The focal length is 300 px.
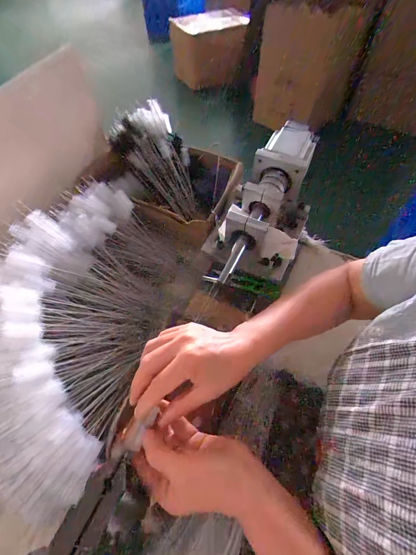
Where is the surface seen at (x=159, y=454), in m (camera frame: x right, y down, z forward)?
(-0.044, 0.160, 0.270)

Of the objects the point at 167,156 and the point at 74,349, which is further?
the point at 167,156

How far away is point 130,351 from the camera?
459 mm

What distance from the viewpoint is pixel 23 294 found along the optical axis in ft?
1.163

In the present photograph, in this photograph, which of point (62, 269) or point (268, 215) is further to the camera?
point (268, 215)

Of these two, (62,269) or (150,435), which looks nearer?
(150,435)

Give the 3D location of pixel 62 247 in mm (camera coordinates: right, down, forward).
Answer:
(-215, -45, 440)

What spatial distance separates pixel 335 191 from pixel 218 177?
23.6 cm

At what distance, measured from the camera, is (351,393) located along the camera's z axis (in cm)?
29.9

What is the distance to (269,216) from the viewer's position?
0.479m

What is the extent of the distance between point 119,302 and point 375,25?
0.527m

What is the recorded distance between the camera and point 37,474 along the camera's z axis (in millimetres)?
339

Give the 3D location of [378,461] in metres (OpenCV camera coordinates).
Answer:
(0.135, 0.146, 0.237)

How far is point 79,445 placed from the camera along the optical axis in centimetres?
36.1

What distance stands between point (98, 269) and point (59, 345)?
0.143 meters

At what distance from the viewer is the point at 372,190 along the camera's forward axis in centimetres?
51.3

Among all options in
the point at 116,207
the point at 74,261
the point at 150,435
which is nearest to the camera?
the point at 150,435

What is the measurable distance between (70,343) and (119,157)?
41.7 cm

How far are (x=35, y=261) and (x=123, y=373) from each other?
19.7cm

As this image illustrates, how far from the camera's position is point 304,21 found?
464 millimetres

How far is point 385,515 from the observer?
0.696 feet

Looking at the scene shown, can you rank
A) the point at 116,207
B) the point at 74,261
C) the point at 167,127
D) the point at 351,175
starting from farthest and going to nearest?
the point at 167,127
the point at 116,207
the point at 351,175
the point at 74,261

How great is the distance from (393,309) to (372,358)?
53 millimetres
